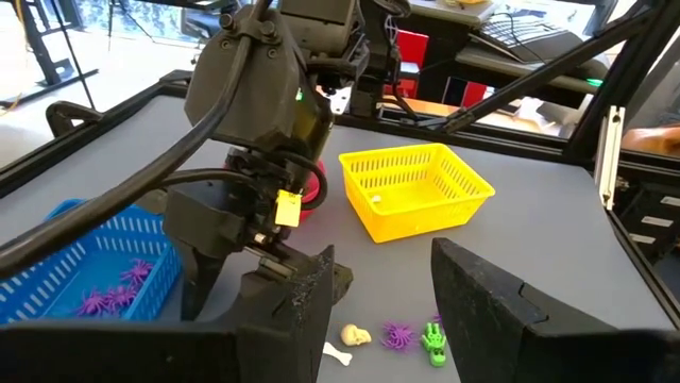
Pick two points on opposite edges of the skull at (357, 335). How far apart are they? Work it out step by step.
Physical span ≈ 2.5 cm
Opposite edges: (340, 335), (370, 335)
Apparent span = 370 - 340 = 30 px
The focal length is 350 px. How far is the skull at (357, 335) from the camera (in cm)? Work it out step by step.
Depth = focal length × physical span / apparent span = 350 × 2.5 / 30 = 29.2 cm
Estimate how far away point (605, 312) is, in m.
0.34
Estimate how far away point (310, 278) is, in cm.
7.5
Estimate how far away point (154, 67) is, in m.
2.77
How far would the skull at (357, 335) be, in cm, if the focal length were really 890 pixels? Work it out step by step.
Depth = focal length × physical span / apparent span = 890 × 2.5 / 30 = 74.2 cm
